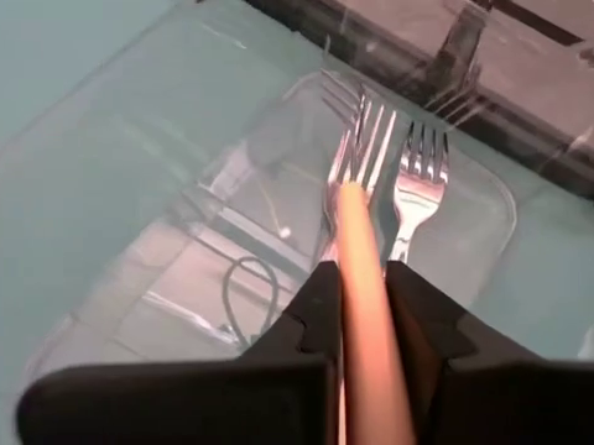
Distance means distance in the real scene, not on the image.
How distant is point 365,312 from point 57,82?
22.3cm

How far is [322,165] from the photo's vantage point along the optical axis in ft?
0.69

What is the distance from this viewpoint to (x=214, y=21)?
9.66 inches

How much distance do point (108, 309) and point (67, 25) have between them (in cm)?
17.0

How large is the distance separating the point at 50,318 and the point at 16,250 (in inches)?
1.48

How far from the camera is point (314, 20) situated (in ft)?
0.78

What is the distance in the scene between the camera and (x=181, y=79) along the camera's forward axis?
0.753 ft

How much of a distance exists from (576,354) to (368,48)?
0.19 metres

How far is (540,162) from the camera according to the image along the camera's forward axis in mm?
207

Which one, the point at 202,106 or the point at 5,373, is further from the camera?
the point at 202,106

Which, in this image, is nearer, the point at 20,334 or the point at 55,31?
the point at 20,334

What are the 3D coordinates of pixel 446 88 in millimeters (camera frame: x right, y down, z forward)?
(80, -72, 212)

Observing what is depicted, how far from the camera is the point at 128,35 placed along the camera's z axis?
23.9cm

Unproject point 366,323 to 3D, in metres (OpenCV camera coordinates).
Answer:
(0.015, 0.021, 0.083)

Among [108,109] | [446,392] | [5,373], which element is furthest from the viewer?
[108,109]

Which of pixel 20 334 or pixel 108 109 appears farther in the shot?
pixel 108 109

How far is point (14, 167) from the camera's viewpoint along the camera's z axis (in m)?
0.21

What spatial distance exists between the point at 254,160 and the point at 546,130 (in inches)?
6.00

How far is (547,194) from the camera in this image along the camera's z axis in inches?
8.15

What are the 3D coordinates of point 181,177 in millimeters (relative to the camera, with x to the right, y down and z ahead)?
(-58, -23, 208)

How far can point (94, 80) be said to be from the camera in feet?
0.74

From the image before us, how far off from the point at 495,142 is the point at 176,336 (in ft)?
0.62

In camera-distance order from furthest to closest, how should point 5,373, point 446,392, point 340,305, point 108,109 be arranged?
point 108,109, point 5,373, point 340,305, point 446,392
